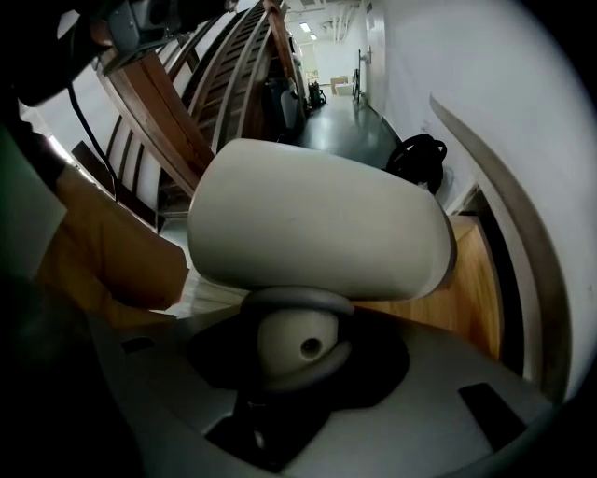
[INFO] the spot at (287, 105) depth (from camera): 1.360 m
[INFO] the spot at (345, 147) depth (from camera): 1.485 m
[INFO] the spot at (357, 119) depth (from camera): 1.881 m
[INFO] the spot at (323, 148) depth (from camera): 1.544 m
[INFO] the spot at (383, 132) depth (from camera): 1.538 m
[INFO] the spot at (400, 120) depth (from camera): 1.165 m
